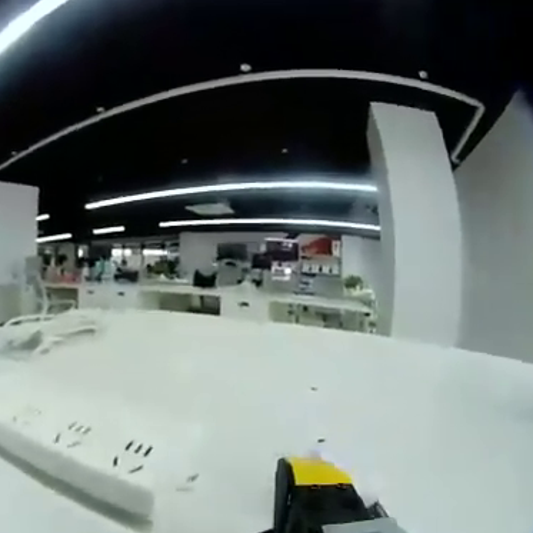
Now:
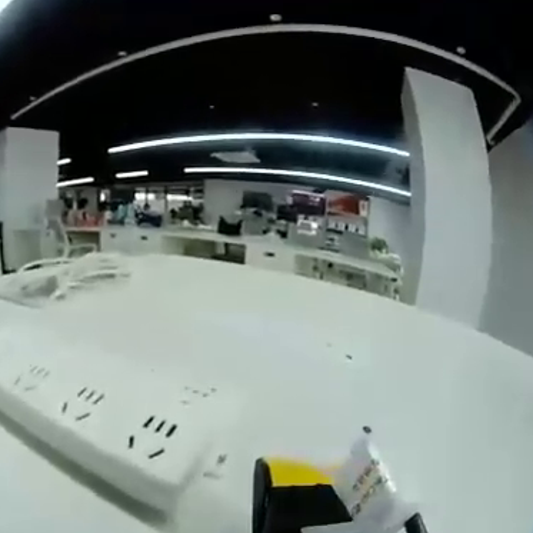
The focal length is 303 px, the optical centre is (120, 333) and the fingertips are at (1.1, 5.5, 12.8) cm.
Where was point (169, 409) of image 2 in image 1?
[146, 435]
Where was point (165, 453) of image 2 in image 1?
[143, 469]
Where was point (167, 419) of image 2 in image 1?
[144, 442]
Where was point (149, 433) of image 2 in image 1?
[130, 454]
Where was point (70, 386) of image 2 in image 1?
[61, 422]
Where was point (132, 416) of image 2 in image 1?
[115, 442]
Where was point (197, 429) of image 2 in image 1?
[170, 451]
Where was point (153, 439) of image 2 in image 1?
[133, 458]
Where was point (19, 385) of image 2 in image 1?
[16, 423]
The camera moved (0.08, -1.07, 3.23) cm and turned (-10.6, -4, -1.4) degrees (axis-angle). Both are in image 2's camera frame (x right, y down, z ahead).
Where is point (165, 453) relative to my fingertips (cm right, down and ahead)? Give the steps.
In image 1: (143, 469)
Lens distortion: small
Without the rotation = (143, 469) rotated by (10.6, 4, 1.4) degrees = (160, 408)
Parallax in y = 408 - 453 = -45 px
Pixels from centre = 408 - 333 = 75 px
Depth = (focal length * move down - pixels from centre * move ahead) / parallax = (303 * (-1.07) - 75 * 3.23) / (-45) = (-324.21 - 242.25) / (-45) = -566.46 / (-45) = 12.6 cm
Right of the camera ~ 2.0 cm
Down from the camera ~ 5.4 cm
Offset = (right, down, depth) - fingertips = (2.0, 5.4, 12.6) - (1.1, 5.5, 12.8) = (0.9, -0.1, -0.2) cm
Between the fingers? yes
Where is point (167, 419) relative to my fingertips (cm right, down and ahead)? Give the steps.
In image 1: (144, 442)
Lens distortion: too large to triangulate
Estimated depth ~ 15.0 cm
Right of the camera ~ 2.4 cm
Down from the camera ~ 4.4 cm
Offset = (right, down, depth) - fingertips = (2.4, 4.4, 15.0) - (1.1, 5.5, 12.8) = (1.3, -1.1, 2.2) cm
Between the fingers? no
